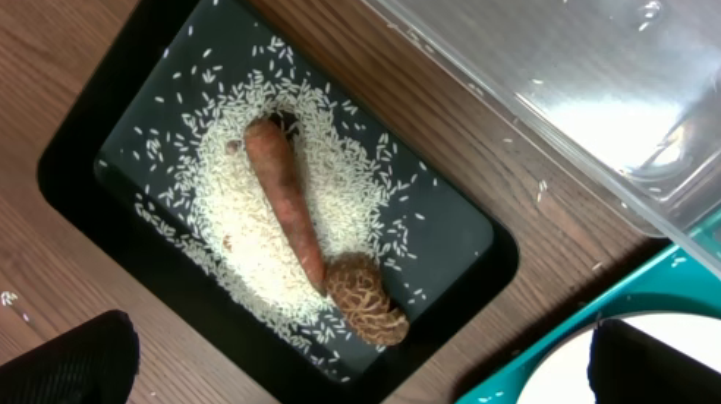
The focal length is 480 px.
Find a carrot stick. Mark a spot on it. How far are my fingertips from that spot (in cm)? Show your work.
Where the fingertips would meet: at (360, 338), depth: about 9.5 cm
Carrot stick: at (264, 138), depth: about 29.6 cm
Ahead = object depth - fingertip depth = 29.6 - 9.5 = 20.1 cm
Right of the fingertips: about -6.1 cm
Down from the fingertips: about -5.3 cm
Total distance = sqrt(ahead^2 + right^2 + down^2) = sqrt(20.1^2 + (-6.1)^2 + (-5.3)^2) = 21.7 cm
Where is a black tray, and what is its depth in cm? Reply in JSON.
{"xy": [328, 379], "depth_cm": 34.7}
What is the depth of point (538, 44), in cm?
28.1
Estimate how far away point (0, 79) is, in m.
0.341
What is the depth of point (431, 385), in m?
0.340
